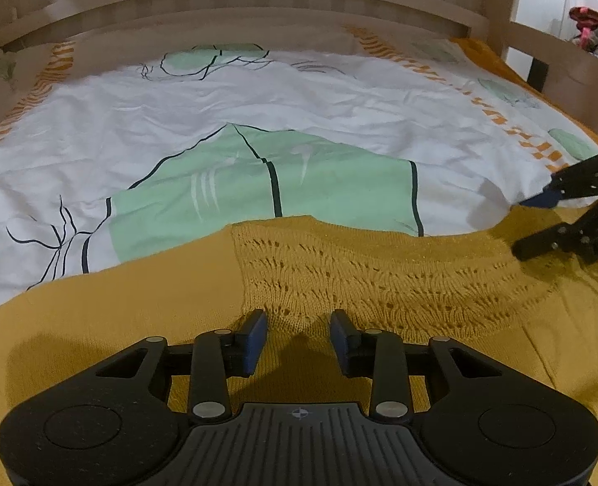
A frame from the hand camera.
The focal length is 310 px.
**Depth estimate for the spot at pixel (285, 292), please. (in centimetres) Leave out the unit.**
15.6

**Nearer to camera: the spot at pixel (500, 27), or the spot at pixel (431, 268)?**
spot at pixel (431, 268)

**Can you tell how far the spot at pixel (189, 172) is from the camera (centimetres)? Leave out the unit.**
24.4

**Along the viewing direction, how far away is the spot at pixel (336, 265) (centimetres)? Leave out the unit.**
17.2

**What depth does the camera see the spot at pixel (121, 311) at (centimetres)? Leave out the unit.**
13.6

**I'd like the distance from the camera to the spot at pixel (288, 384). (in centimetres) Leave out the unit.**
12.0

